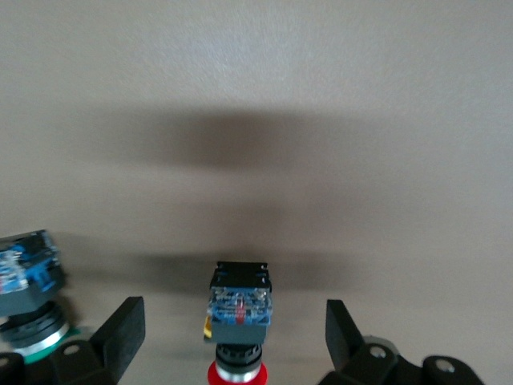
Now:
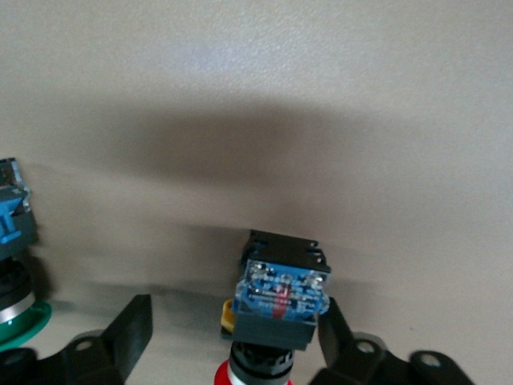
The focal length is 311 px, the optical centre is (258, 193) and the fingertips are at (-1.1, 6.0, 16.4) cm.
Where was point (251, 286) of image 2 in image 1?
[218, 304]
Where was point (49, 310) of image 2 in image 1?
[79, 334]
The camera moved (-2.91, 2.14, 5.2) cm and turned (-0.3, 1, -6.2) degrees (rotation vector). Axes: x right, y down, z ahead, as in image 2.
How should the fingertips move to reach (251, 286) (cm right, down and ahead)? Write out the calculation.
Match in image 1: (218, 304)
Lens distortion: small
With the camera's turn undone = (218, 304) rotated by (0.3, -1, 6.2) degrees = (201, 297)
Parallax in x = 201 - 251 = -50 px
Pixels from centre = 201 - 258 = -57 px
Depth = (focal length * move right - pixels from centre * move ahead) / parallax = (311 * (-2.91) - (-57) * 5.2) / (-50) = (-905.01 - (-296.4)) / (-50) = -608.61 / (-50) = 12.2 cm
Right of the camera = (x - centre x) * depth / focal length = (251 - 258) * 12.2 / 311 = -0.3 cm
Down from the camera = (y - centre y) * depth / focal length = (286 - 193) * 12.2 / 311 = 3.6 cm
Offset = (right, down, depth) - fingertips = (-0.3, 3.6, 12.2) - (-1.1, 6.0, 16.4) = (0.8, -2.4, -4.2) cm
Between the fingers? no
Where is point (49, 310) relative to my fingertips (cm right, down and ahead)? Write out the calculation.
Match in image 1: (79, 334)
Lens distortion: small
With the camera's turn undone = (79, 334) rotated by (0.3, -1, 6.2) degrees = (58, 313)
Parallax in x = 58 - 49 = 9 px, too small to triangulate
Depth by eye ~ 14.4 cm
Right of the camera = (x - centre x) * depth / focal length = (49 - 258) * 14.4 / 311 = -9.7 cm
Down from the camera = (y - centre y) * depth / focal length = (310 - 193) * 14.4 / 311 = 5.4 cm
Offset = (right, down, depth) - fingertips = (-9.7, 5.4, 14.4) - (-1.1, 6.0, 16.4) = (-8.6, -0.6, -2.0) cm
Between the fingers? no
